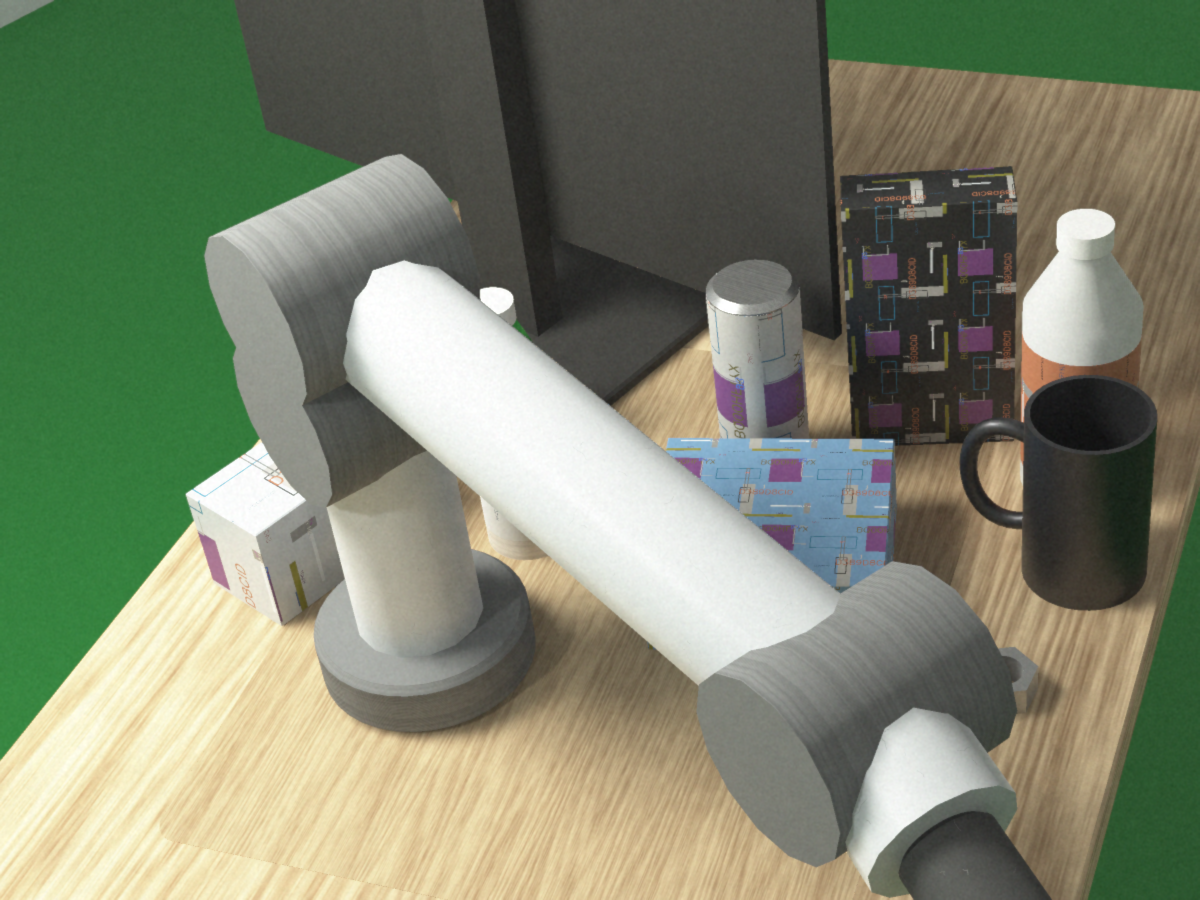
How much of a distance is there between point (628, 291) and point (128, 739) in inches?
18.38

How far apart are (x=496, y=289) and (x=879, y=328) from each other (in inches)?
8.94

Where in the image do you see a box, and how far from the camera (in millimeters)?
(930, 302), 1172 millimeters

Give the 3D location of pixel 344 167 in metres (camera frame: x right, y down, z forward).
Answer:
(-0.365, -0.404, 2.929)

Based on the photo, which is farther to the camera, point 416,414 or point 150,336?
point 150,336

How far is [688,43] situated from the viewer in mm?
1150

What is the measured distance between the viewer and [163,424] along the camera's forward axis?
8.175ft

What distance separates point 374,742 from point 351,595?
0.080 metres

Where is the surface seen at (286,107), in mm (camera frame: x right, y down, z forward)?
(-222, -243, 1453)

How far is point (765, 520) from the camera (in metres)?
1.122

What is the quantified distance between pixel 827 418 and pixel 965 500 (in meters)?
0.115

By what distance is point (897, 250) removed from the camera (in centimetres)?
115.2

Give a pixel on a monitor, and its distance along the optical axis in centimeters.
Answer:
[583, 148], 126.1 centimeters

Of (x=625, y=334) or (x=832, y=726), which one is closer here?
(x=832, y=726)

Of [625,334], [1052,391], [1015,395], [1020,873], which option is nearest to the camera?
[1020,873]

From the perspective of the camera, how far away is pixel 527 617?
1114 millimetres

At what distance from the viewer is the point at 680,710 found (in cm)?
108.9

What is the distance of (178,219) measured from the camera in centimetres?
286.9

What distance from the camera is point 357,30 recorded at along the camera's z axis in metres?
1.347
